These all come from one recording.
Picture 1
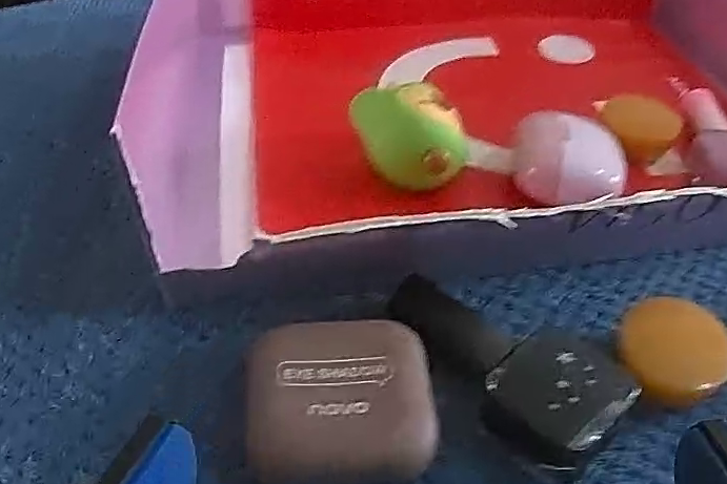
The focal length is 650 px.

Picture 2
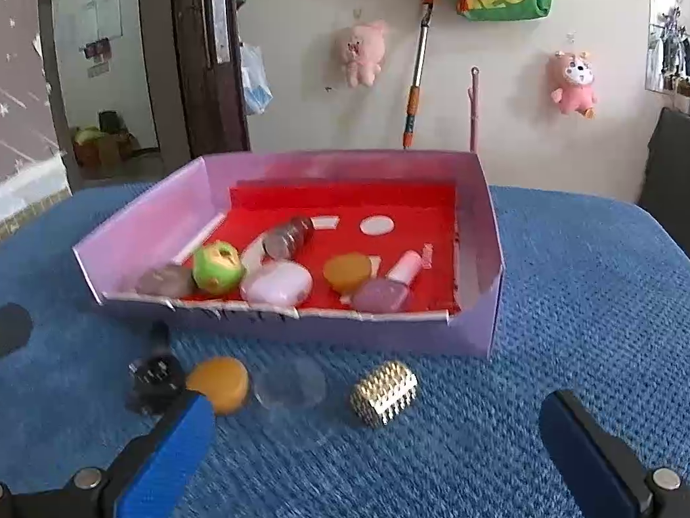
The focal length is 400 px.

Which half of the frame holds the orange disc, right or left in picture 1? Right
